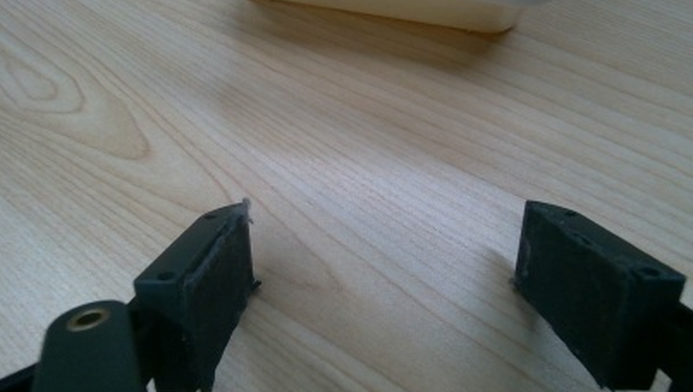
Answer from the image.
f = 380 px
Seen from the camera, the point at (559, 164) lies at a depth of 123 millimeters.
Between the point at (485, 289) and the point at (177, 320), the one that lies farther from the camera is the point at (485, 289).
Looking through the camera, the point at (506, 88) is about 141 millimeters away.
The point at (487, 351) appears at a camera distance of 95 millimeters.
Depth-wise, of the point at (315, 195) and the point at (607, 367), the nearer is the point at (607, 367).
